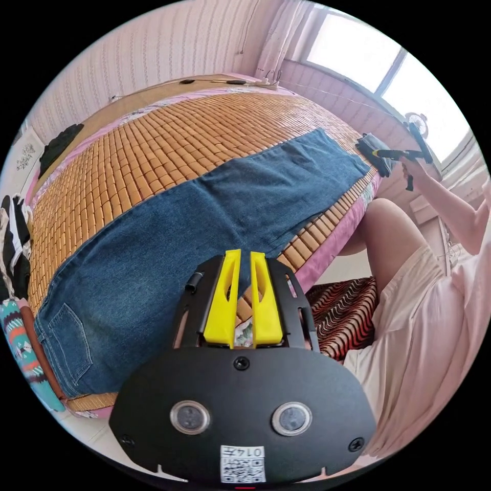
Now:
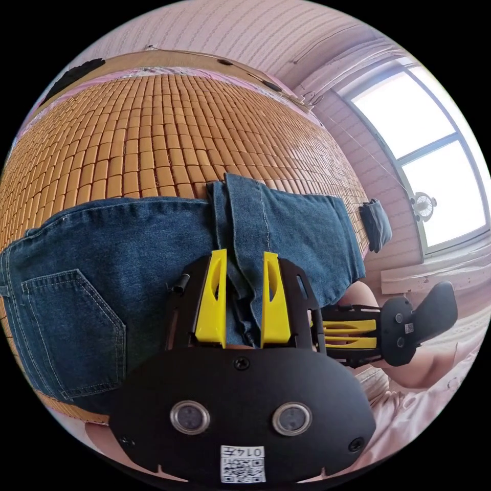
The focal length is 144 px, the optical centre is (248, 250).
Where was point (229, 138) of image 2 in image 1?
[231, 131]
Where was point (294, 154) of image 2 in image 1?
[280, 124]
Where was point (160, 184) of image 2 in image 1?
[206, 166]
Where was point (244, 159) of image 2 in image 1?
[246, 139]
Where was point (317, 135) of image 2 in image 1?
[293, 104]
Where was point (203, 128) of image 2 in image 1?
[211, 132]
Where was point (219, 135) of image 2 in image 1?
[223, 132]
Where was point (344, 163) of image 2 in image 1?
[329, 116]
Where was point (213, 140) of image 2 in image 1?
[222, 137]
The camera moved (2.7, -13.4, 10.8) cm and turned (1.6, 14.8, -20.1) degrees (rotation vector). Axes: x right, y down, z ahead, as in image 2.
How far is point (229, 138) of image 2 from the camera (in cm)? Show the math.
In image 1: (231, 131)
Lens distortion: too large to triangulate
Depth by eye: about 27.5 cm
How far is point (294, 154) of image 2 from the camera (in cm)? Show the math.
In image 1: (280, 124)
Lens distortion: too large to triangulate
Depth by eye: about 39.3 cm
